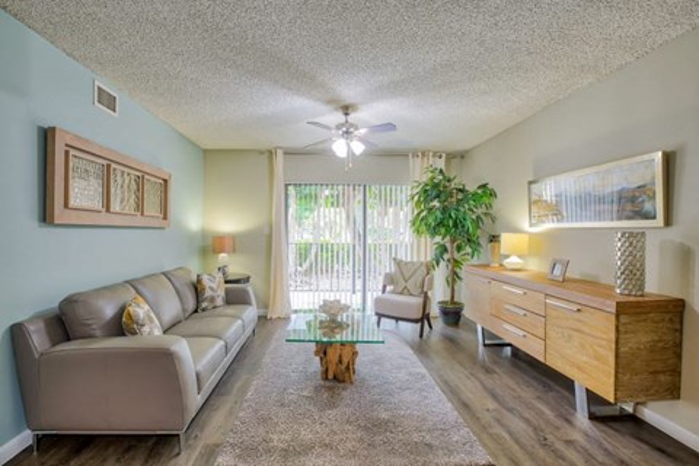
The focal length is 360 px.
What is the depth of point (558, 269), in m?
3.12
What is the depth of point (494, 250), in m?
4.47
